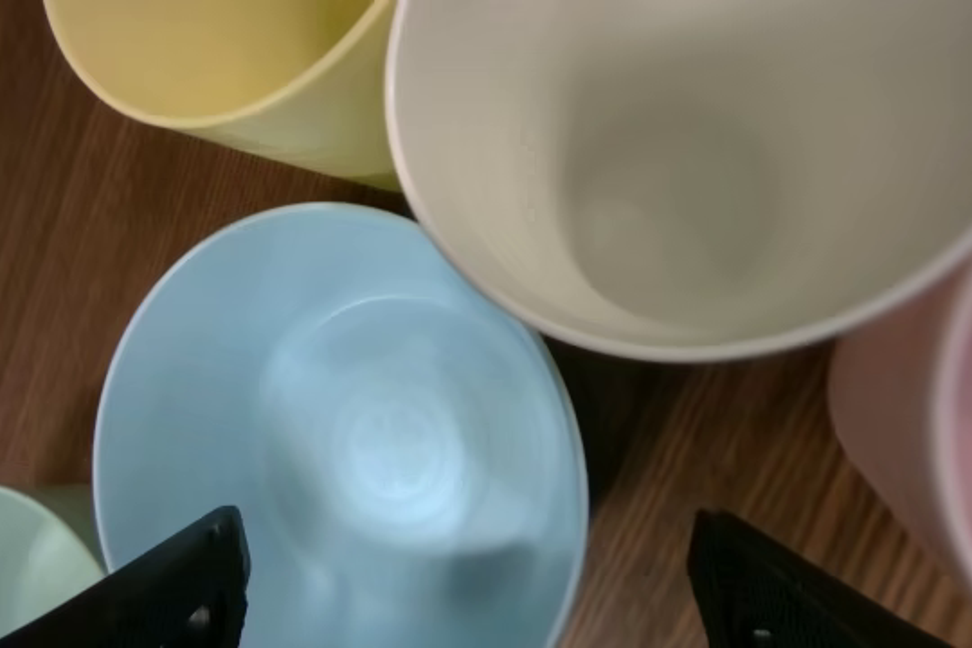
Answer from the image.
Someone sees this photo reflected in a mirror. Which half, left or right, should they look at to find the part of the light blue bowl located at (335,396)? right
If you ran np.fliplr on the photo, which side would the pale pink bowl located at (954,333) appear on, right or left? left
